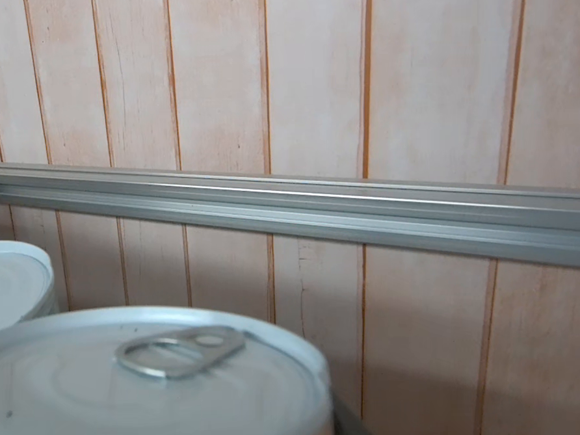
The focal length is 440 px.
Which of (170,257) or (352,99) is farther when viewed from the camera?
(170,257)

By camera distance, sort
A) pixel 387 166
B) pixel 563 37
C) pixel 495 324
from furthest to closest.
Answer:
pixel 495 324, pixel 387 166, pixel 563 37

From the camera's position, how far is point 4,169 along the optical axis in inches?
14.53

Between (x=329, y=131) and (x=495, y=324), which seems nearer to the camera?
(x=329, y=131)

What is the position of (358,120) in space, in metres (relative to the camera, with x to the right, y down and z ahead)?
(0.043, -0.063, 0.327)

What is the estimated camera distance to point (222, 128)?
0.344m

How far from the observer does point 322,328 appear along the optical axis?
0.391m

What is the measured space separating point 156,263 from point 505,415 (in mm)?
268

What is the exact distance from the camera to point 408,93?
31.6cm

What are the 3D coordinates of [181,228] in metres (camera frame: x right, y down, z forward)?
(-0.094, 0.010, 0.381)

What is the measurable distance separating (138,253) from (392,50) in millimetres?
259

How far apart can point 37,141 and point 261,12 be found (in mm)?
244

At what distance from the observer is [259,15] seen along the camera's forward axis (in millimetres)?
309

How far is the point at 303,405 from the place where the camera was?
74 mm

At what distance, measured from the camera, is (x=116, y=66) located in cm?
33.7

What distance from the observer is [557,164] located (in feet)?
1.051

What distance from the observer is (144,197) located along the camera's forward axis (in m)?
0.342

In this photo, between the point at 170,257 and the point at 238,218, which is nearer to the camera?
the point at 238,218

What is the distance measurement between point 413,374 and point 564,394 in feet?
0.266

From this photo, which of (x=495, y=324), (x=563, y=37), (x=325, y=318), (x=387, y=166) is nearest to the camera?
(x=563, y=37)

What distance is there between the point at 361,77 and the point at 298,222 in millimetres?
100

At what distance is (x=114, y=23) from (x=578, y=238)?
12.59 inches

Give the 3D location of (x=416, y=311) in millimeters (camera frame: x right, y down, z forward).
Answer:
(80, 60, 370)
